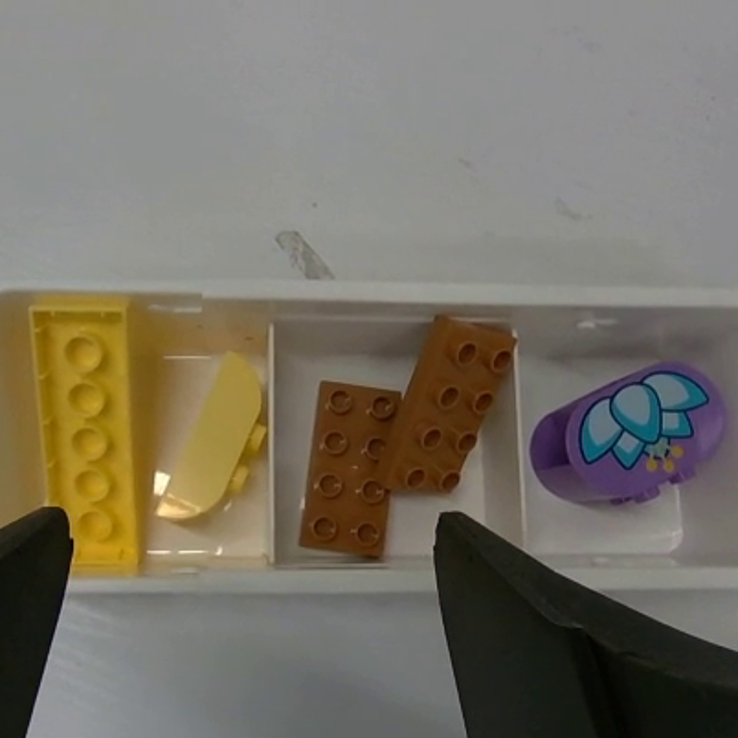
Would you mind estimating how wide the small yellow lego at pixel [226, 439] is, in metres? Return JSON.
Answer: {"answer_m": 0.022}
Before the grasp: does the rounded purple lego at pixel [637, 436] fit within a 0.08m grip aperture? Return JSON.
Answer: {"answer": true}
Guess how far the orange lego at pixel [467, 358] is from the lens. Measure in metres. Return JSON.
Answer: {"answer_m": 0.244}
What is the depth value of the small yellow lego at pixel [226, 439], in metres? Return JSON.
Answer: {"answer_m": 0.247}
